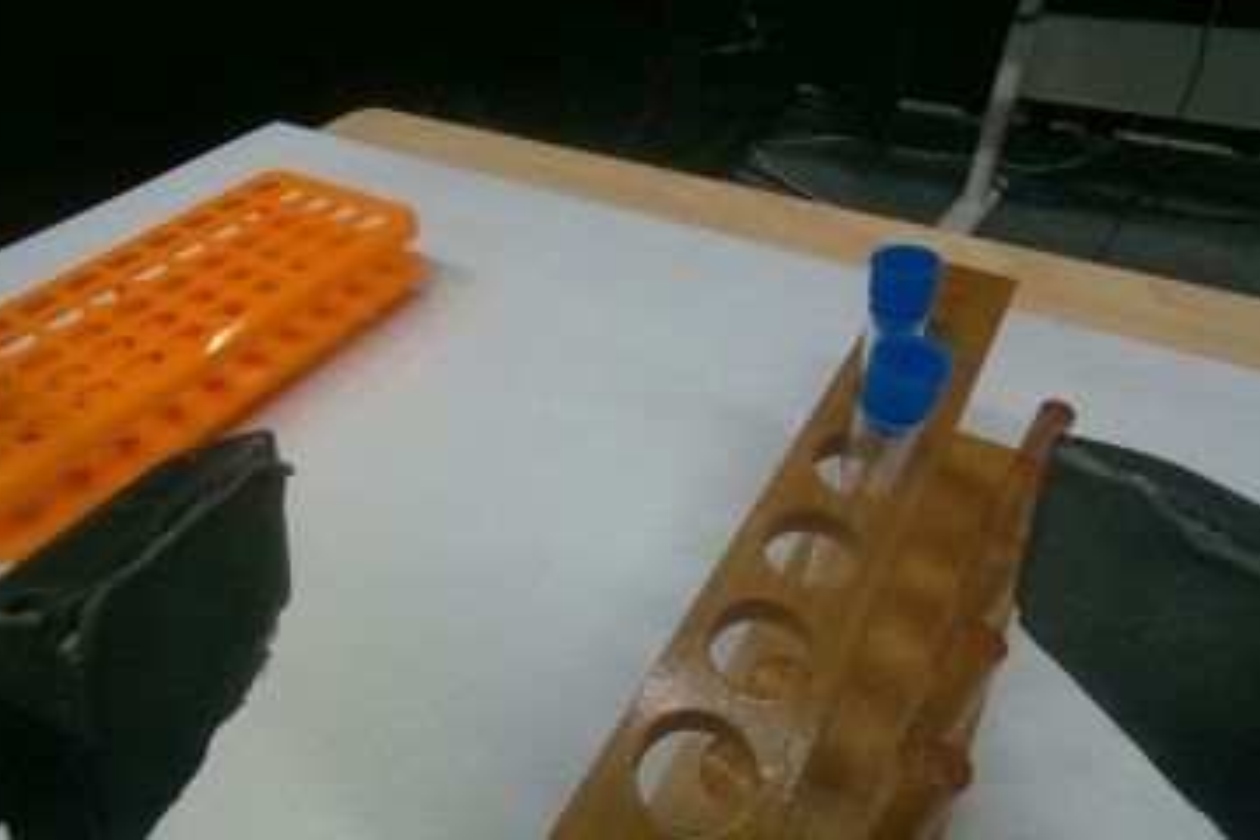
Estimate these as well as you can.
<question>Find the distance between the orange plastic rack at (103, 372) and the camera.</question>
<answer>0.315 m or so.</answer>
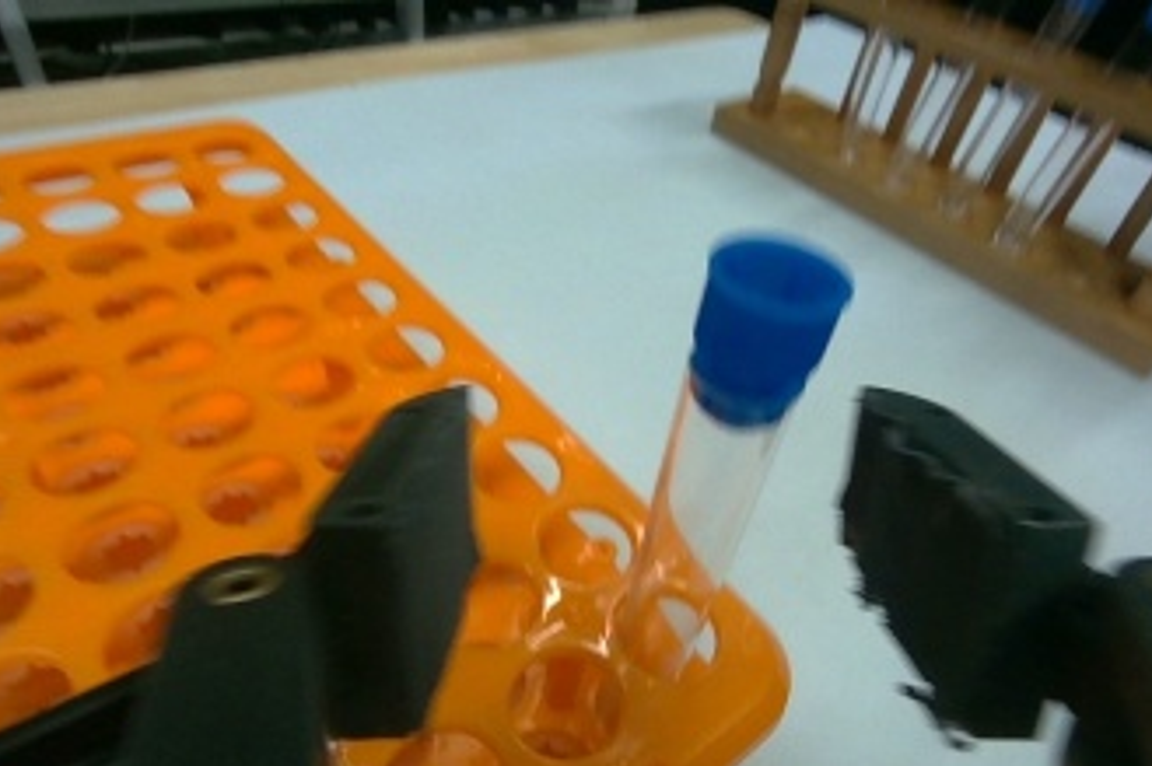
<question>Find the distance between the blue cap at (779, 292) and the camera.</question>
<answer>0.087 m or so.</answer>
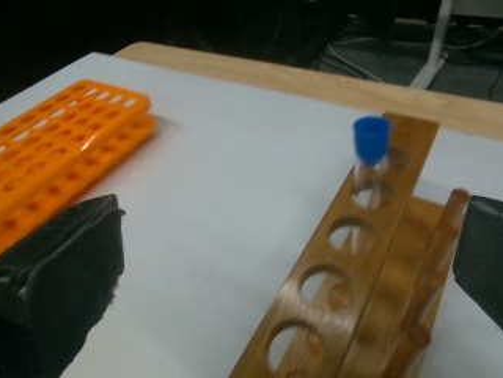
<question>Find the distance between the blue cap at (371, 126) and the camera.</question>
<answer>0.153 m or so.</answer>
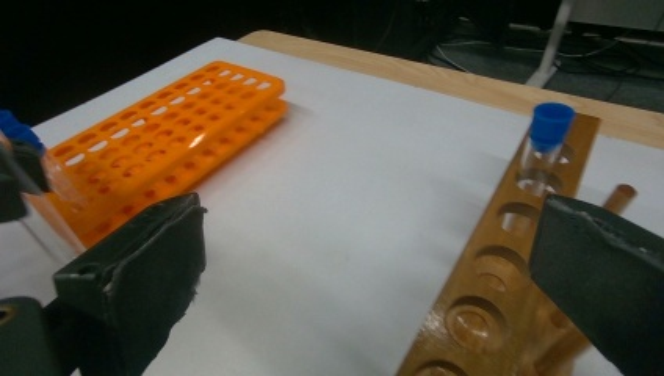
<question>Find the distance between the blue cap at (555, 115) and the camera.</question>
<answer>0.150 m or so.</answer>
